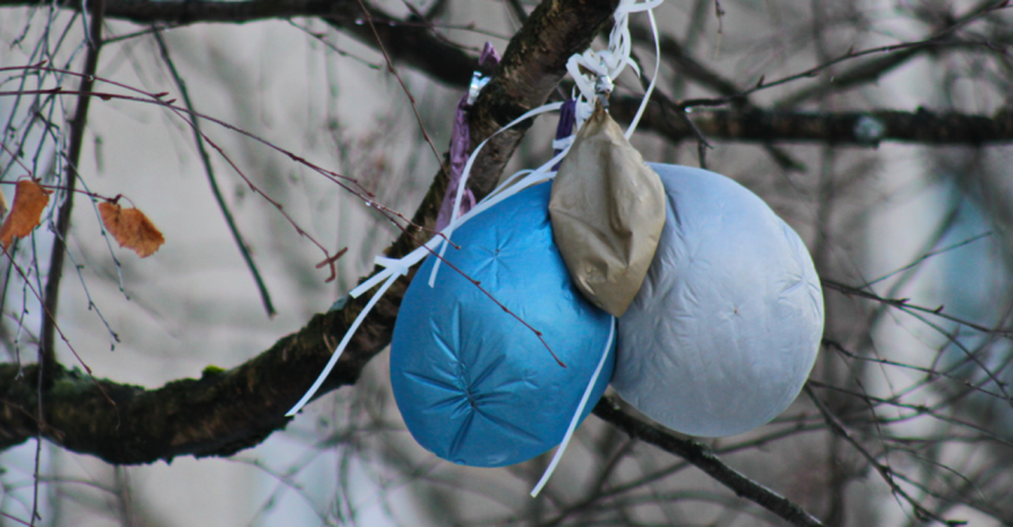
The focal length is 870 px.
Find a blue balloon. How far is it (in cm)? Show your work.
Location: (491, 350)
Opposite edges: (470, 464), (533, 186)
Apparent span = sqrt((533 - 470)^2 + (464 - 186)^2) = 285 px
Actual span ≈ 17.9 cm
Distance = focal length * actual span / apparent span = 870 * 17.9 / 285 = 54.6 cm
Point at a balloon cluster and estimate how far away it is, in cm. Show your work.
Location: (668, 334)
Opposite edges: (391, 366), (818, 287)
Apparent span = sqrt((818 - 391)^2 + (366 - 287)^2) = 434 px
Actual span ≈ 27.6 cm
Distance = focal length * actual span / apparent span = 870 * 27.6 / 434 = 55.3 cm
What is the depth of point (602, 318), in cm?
55.7
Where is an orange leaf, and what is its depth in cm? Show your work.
Location: (131, 229)
Opposite edges: (99, 205), (157, 248)
Apparent span = sqrt((157 - 99)^2 + (248 - 205)^2) = 72 px
Actual span ≈ 5.4 cm
Distance = focal length * actual span / apparent span = 870 * 5.4 / 72 = 65.2 cm
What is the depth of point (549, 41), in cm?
64.1
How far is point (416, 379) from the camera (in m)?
0.554
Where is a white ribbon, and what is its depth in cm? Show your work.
Location: (577, 412)
Opposite edges: (533, 497), (615, 317)
Apparent span = sqrt((615 - 533)^2 + (497 - 317)^2) = 198 px
Actual span ≈ 12.6 cm
Distance = focal length * actual span / apparent span = 870 * 12.6 / 198 = 55.4 cm
